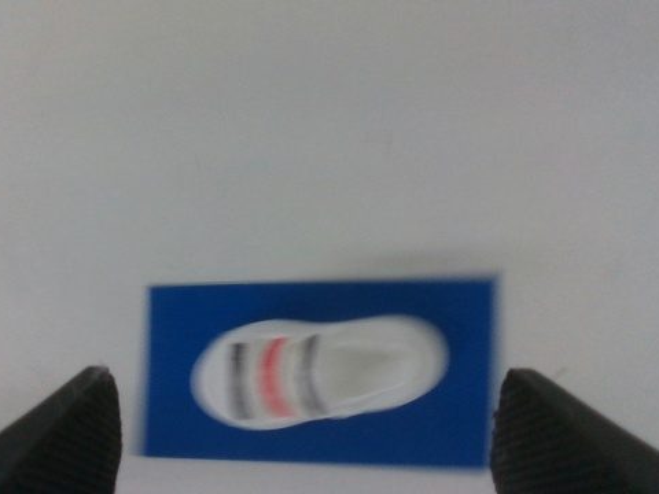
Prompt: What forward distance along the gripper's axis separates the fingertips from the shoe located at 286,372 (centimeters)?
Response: Around 18.0 centimeters.

